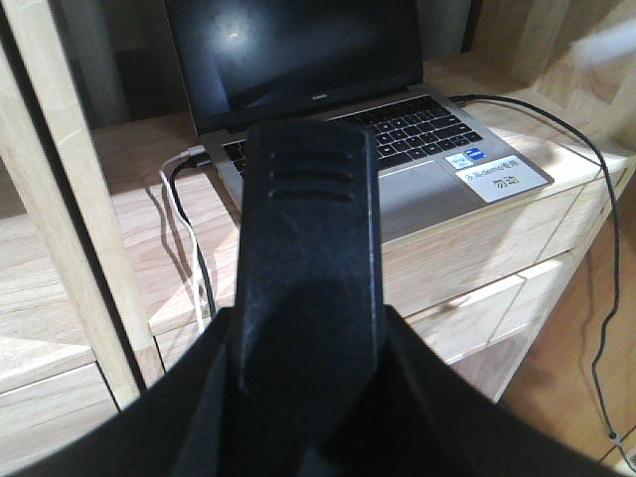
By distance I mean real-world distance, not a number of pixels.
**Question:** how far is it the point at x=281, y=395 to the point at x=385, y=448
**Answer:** About 23 millimetres

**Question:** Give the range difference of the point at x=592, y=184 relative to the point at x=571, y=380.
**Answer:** About -323 millimetres

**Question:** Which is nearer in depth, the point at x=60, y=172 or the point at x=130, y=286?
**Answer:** The point at x=60, y=172

